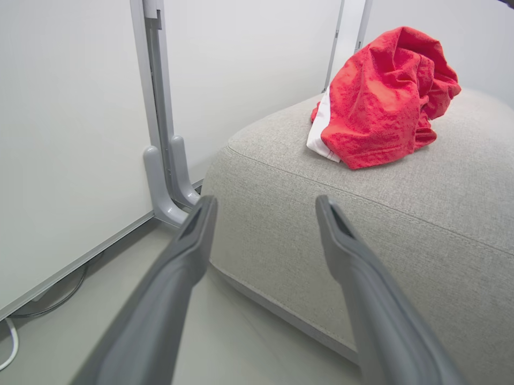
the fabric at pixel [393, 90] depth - 12.2 in.
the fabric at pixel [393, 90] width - 5.6 in.
